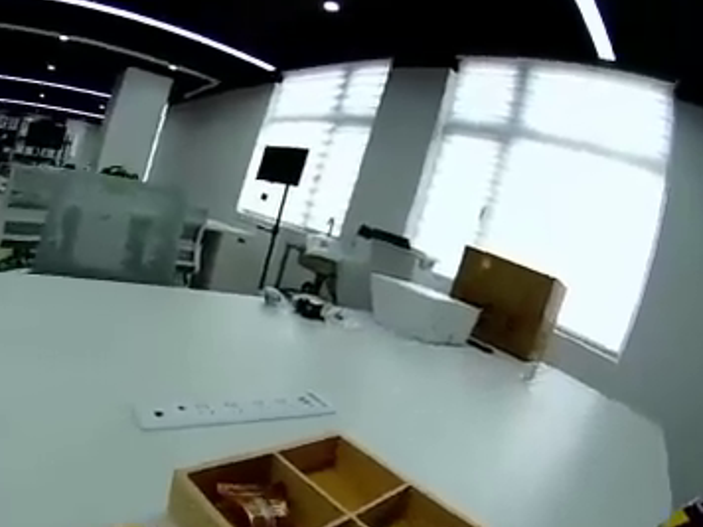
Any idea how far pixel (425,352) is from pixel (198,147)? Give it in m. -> 5.188 m
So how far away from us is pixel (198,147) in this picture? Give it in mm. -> 5387 mm
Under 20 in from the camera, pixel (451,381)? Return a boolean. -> false
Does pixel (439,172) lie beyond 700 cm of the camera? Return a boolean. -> false
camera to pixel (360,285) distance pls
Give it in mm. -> 1479 mm
